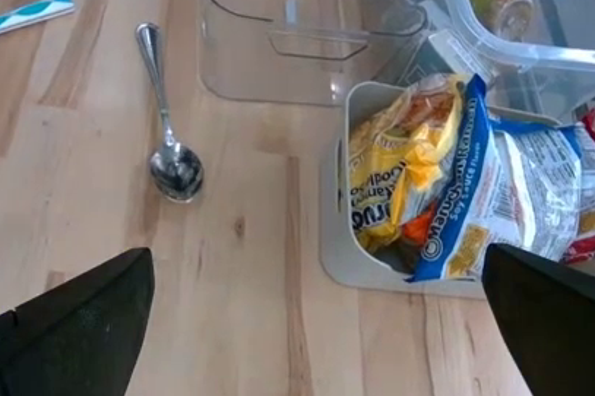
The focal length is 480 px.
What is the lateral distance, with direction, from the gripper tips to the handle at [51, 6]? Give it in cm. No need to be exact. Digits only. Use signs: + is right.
-21

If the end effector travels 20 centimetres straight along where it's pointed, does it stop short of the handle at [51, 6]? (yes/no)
yes

